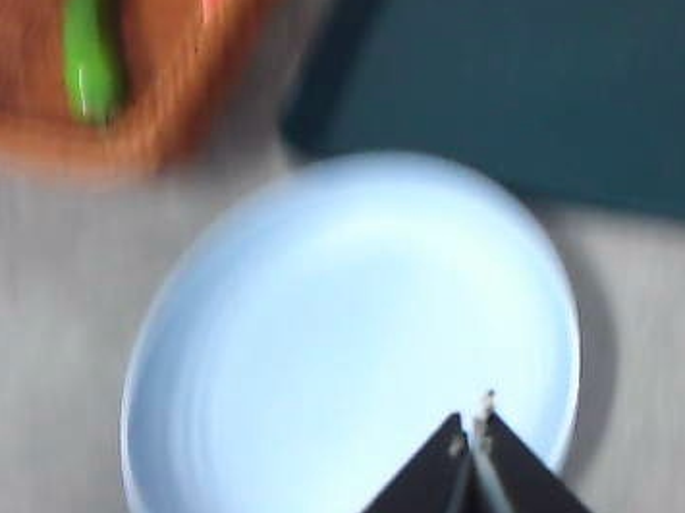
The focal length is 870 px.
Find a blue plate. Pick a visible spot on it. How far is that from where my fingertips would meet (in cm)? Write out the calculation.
Where the fingertips would meet: at (479, 476), depth ≈ 12.3 cm
Blue plate: at (323, 348), depth ≈ 39.1 cm
Ahead = object depth − fingertip depth = 39.1 − 12.3 = 26.8 cm
Right of the fingertips ≈ -6.8 cm
Down from the fingertips ≈ 0.7 cm
Distance = √(ahead² + right² + down²) = √(26.8² + (-6.8)² + 0.7²) = 27.7 cm
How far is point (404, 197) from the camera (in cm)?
40.3
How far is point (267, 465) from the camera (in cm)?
37.6
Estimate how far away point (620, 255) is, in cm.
36.7
